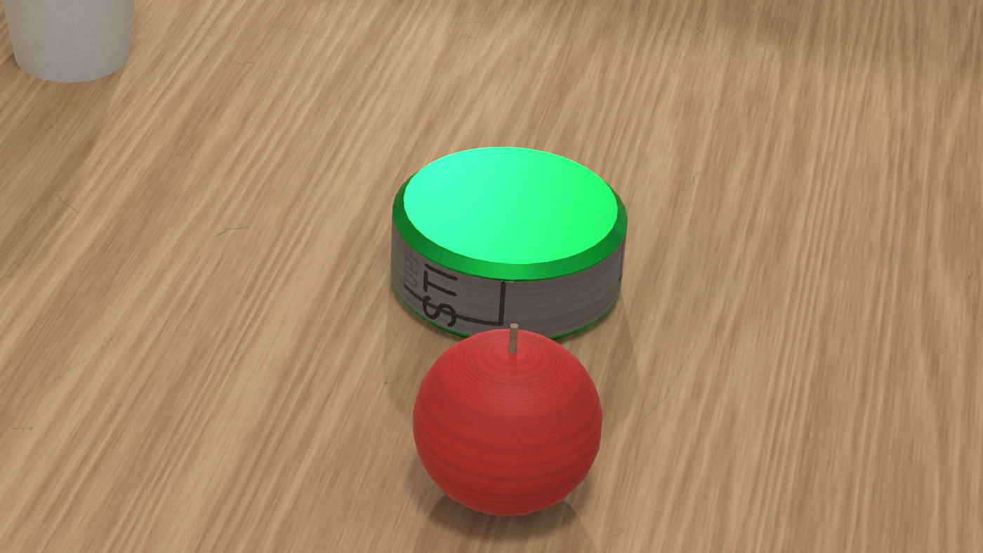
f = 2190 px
Input: Compute the depth of the can at (508,243) in camera coordinates. (Unit: centimeters) A rough figure will do. Answer in JSON.
Output: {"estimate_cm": 77}
Input: What's the range from the camera to the surface at (493,379)? (Unit: centimeters) A rough figure will do. Answer in JSON.
Output: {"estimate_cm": 67}
Input: How far off is the surface at (397,214) from whoever took this picture? (Unit: centimeters) A rough figure will do. Answer in JSON.
Output: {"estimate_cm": 78}
Input: For this image, determine the depth of the surface at (479,485). (Unit: centimeters) A rough figure will do. Answer in JSON.
Output: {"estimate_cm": 67}
Input: Are the camera and the surface at (472,153) less than 100 cm apart? Answer in JSON.
Output: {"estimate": true}
Input: Check the photo: how much farther is the surface at (474,124) than the surface at (656,426)? (Unit: centimeters) A rough figure will do. Answer in JSON.
Output: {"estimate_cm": 16}
Input: Tell me the distance from the camera to the surface at (456,460). (Unit: centimeters) A rough figure will do. Answer in JSON.
Output: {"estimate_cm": 67}
